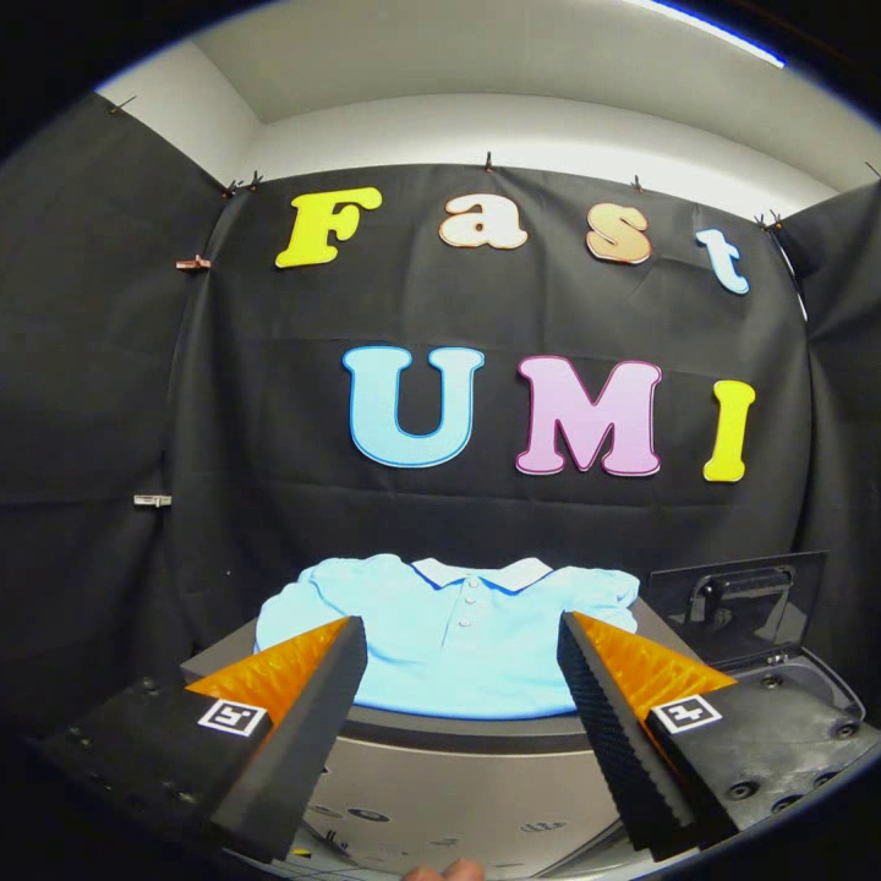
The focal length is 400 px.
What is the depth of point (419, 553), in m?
0.928
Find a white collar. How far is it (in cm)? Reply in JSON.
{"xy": [524, 573], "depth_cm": 42.3}
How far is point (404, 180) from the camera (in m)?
0.892
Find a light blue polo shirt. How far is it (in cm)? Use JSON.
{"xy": [459, 622], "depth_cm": 32.2}
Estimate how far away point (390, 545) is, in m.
0.927
